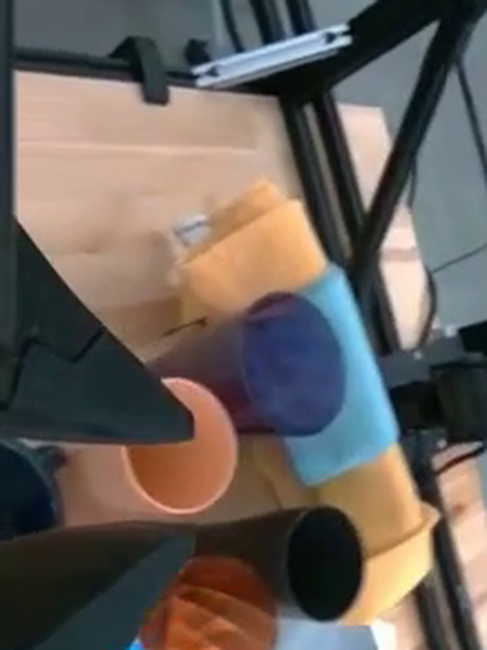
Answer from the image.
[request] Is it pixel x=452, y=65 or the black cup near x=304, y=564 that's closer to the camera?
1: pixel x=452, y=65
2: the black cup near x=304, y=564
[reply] 2
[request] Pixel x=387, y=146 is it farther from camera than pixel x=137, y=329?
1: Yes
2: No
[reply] 1
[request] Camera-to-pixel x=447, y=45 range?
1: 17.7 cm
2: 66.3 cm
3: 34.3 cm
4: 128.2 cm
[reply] 2
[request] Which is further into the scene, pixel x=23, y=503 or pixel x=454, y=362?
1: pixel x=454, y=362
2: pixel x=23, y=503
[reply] 1
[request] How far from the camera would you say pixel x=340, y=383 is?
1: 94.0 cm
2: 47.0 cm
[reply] 2
